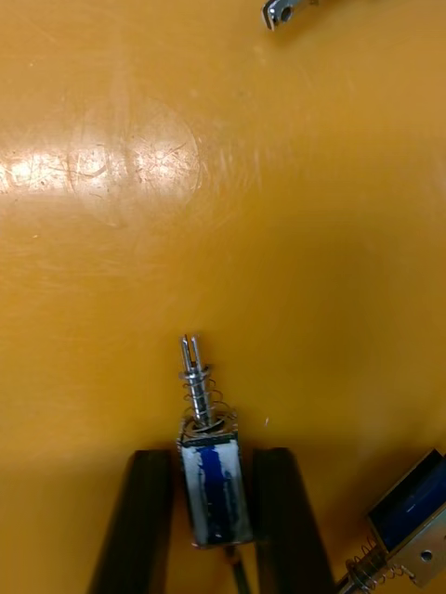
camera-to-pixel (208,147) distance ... 9 centimeters
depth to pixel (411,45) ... 9 centimeters
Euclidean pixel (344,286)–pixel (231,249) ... 3 centimeters
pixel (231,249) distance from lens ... 9 centimeters
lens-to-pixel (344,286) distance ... 10 centimeters
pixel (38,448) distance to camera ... 10 centimeters
